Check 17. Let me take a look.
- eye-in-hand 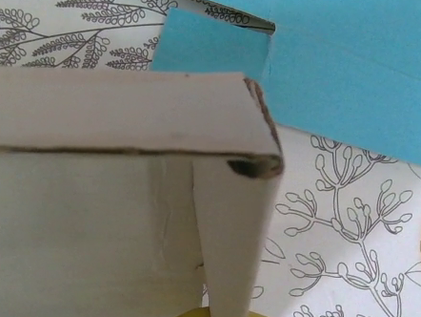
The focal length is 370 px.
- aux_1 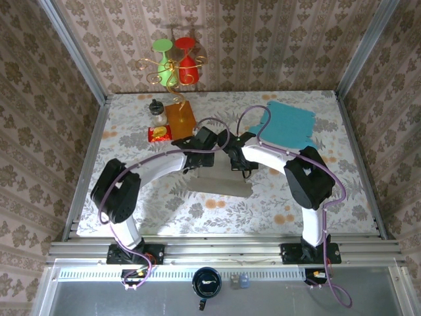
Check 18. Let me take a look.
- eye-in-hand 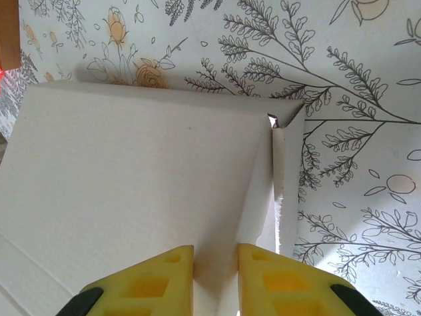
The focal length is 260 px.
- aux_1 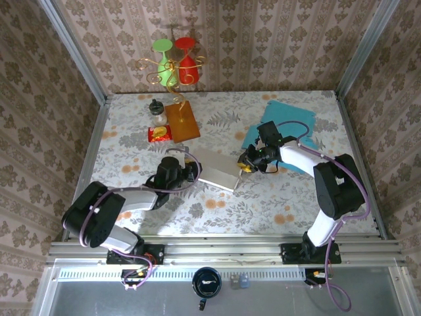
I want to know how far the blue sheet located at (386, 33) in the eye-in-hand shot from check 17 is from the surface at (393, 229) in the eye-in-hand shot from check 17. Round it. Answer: Just about 0.07 meters.
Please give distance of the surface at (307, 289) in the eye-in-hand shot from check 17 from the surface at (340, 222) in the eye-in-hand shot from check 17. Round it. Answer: I get 0.03 meters.
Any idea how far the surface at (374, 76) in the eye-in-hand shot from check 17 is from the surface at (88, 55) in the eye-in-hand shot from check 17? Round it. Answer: I get 0.09 meters.
